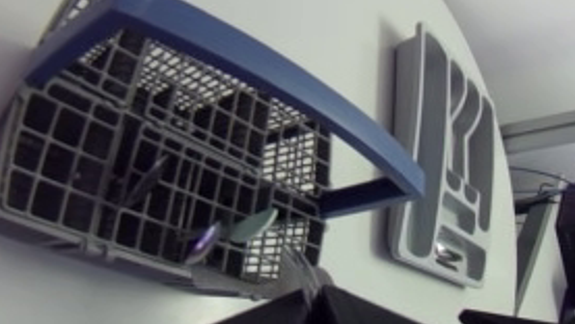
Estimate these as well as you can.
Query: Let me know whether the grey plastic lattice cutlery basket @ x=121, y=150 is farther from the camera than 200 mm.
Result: Yes.
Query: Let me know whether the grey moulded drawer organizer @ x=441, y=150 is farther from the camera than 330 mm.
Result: Yes.
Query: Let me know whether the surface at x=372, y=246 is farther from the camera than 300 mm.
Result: Yes.
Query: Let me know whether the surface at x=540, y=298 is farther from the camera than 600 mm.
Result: Yes.
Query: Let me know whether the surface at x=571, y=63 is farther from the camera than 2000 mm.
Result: No.
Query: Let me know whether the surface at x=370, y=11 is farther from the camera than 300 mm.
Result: Yes.
